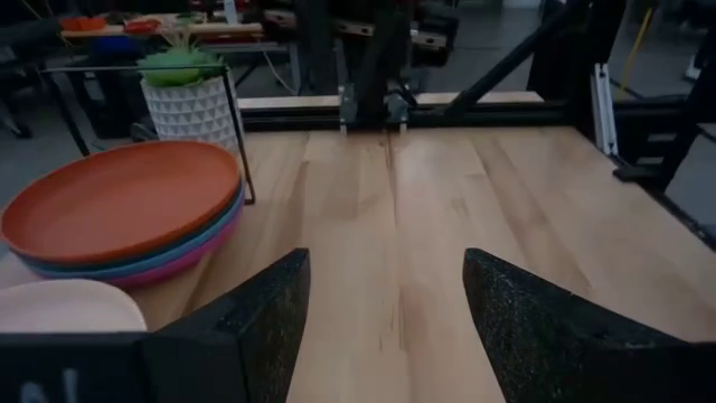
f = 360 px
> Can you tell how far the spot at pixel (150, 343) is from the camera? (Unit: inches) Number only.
1.4
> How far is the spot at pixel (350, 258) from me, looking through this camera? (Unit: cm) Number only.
38.9
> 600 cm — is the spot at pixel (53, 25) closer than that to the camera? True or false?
True
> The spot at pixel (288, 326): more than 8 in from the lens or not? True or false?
False
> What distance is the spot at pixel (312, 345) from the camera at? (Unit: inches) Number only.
11.9
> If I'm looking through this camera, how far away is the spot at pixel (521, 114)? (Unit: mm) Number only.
651
